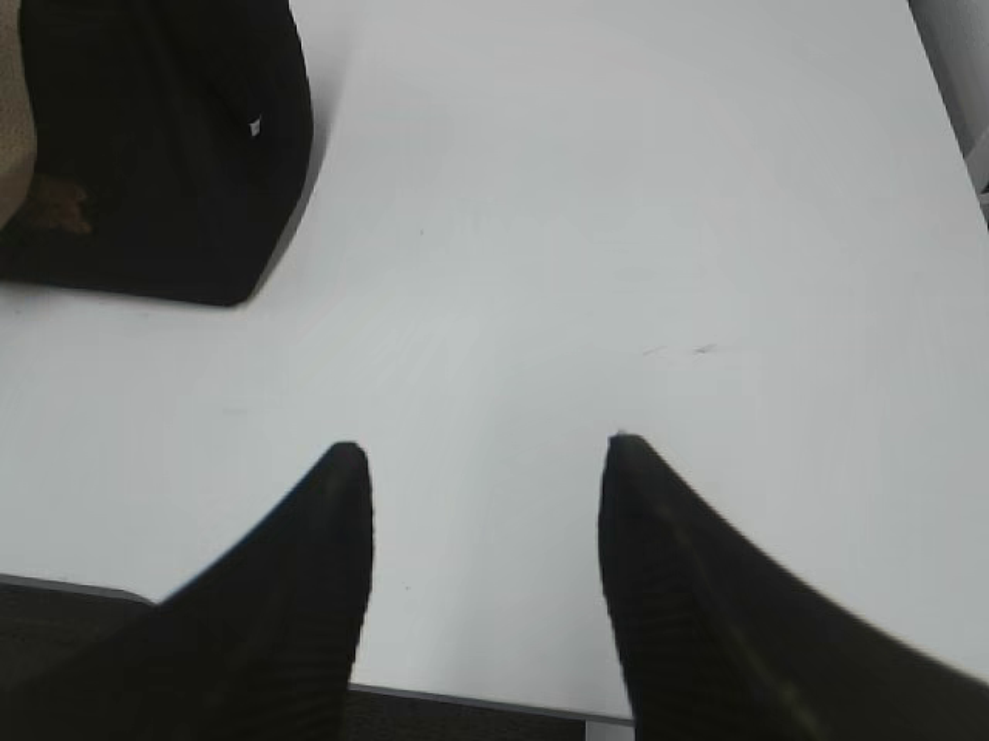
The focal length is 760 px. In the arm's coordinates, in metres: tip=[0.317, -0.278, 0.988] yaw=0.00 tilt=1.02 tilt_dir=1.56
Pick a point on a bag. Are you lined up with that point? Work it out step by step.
Bag: pixel (156, 139)
Spot straight below the gripper: (470, 716)
Error right in the image ≈ -0.142 m
Error up in the image ≈ 0.224 m
Image right, in the arm's axes = (cos(yaw), sin(yaw)) = (cos(0.00), sin(0.00)) = (1.000, 0.000)
Image up, in the arm's axes = (-sin(yaw), cos(yaw)) = (0.000, 1.000)
Move = error right × image right + error up × image up = -0.142 × (1.000, 0.000) + 0.224 × (0.000, 1.000) = (-0.142, 0.224) m
Goal = tip + move = (0.317, -0.278) + (-0.142, 0.224) = (0.175, -0.054) m
Distance to move = √((-0.142)² + 0.224²) = 0.265 m
Lined up (within 0.02 m)? 0.265 ≥ 0.02, so no
